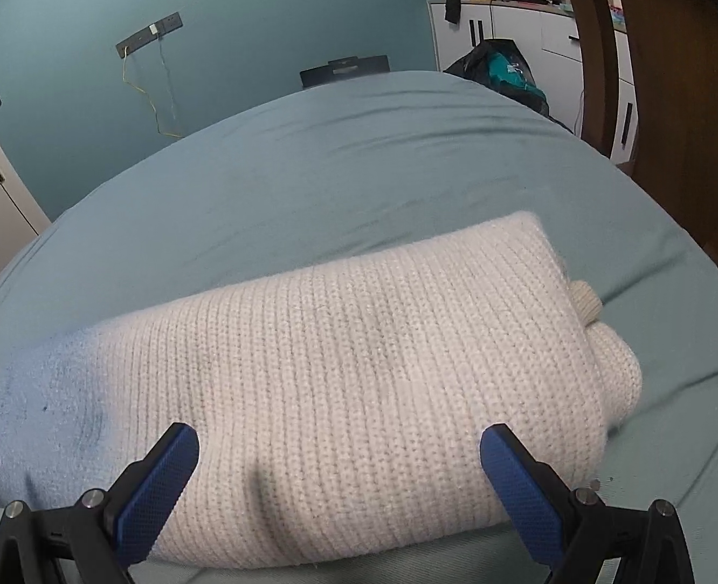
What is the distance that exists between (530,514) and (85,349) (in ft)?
0.92

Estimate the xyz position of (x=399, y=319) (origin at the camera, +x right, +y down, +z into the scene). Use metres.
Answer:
(0.020, 0.013, 0.163)

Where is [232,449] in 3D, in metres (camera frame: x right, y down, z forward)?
(-0.059, 0.072, 0.133)

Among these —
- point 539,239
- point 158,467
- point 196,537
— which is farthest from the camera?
point 539,239

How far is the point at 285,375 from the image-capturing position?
0.15m

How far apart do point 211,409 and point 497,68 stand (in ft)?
4.12

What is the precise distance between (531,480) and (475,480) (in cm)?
4.7

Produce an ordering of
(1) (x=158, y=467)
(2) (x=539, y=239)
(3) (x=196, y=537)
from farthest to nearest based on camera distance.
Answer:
(2) (x=539, y=239)
(3) (x=196, y=537)
(1) (x=158, y=467)

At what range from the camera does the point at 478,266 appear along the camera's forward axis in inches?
6.74

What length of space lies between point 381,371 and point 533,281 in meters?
0.09

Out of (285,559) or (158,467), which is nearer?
(158,467)

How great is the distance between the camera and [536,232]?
6.91 inches

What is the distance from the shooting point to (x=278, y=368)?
0.16m

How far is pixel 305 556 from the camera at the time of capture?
4.47 inches

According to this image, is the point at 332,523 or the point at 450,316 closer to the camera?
the point at 332,523

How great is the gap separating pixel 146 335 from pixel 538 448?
0.743 feet

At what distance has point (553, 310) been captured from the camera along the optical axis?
0.456ft

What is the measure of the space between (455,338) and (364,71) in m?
1.59

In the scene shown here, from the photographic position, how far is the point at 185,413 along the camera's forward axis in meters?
0.15

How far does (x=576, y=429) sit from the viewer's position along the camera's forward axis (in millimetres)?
108

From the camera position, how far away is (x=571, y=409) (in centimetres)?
11.2

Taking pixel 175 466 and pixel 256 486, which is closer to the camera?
pixel 175 466

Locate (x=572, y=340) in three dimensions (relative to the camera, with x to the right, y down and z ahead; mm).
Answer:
(98, 19, 128)
